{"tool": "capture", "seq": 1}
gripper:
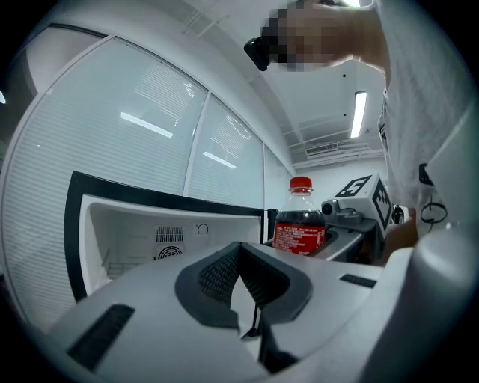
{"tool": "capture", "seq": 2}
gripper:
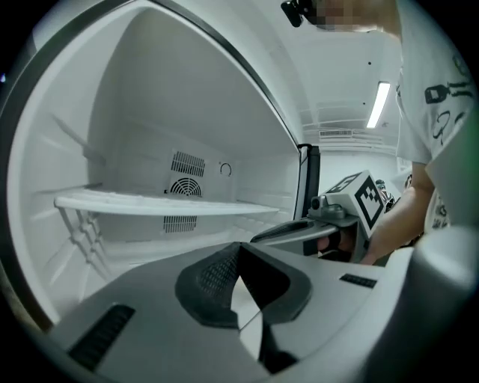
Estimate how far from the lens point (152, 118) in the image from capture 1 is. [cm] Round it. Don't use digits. fifty-two centimetres
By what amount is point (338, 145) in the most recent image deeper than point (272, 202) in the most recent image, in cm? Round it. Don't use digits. one hundred ninety-one centimetres
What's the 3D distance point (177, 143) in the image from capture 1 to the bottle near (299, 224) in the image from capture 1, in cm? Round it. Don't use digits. eighty-one centimetres
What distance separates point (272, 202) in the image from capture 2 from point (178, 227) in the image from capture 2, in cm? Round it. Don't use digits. twenty-six centimetres
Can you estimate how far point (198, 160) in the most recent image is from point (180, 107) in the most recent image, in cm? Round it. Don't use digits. fifteen centimetres
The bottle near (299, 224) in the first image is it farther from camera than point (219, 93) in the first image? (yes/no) no
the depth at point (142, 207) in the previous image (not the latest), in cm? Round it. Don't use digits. twelve centimetres
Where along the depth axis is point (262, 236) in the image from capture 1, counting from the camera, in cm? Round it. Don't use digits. thirty-three centimetres
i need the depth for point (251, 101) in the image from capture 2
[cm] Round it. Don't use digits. thirteen centimetres
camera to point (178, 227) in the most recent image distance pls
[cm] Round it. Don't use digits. twenty-six centimetres
